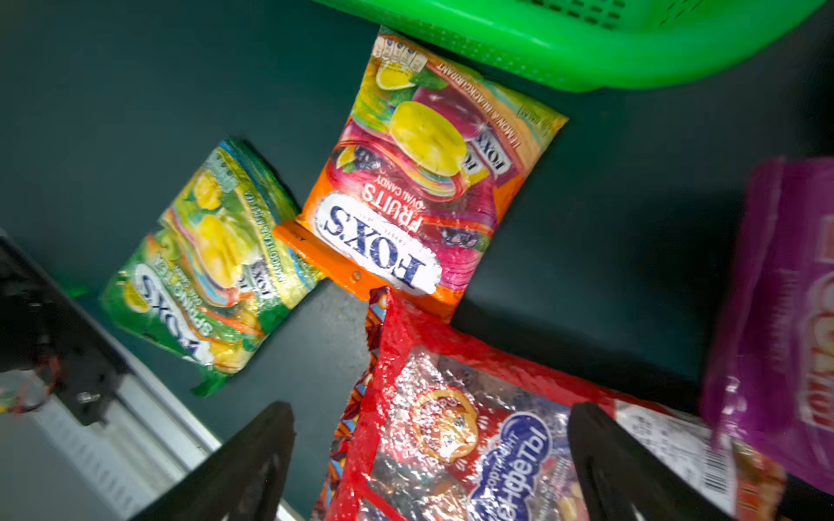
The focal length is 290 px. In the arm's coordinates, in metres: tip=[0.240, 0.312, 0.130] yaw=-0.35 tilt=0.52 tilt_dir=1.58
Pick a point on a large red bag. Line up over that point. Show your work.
Large red bag: at (474, 428)
Spot straight below the gripper: (445, 355)
Offset right in the picture ≈ 0.017 m
Offset up in the picture ≈ -0.037 m
Picture right, in the arm's axes = (cos(yaw), sin(yaw)) = (cos(-0.35), sin(-0.35)) = (0.939, -0.343)
Picture up, in the arm's axes = (-sin(yaw), cos(yaw)) = (0.343, 0.939)
Move = offset right × picture right + offset up × picture up = 0.017 × (0.939, -0.343) + (-0.037) × (0.343, 0.939) = (0.003, -0.041) m
Target = tip + move = (0.240, 0.312) + (0.003, -0.041) = (0.243, 0.271) m
Distance to move = √(0.003² + (-0.041)²) = 0.041 m
Already lined up (within 0.02 m)? 0.041 ≥ 0.02, so no
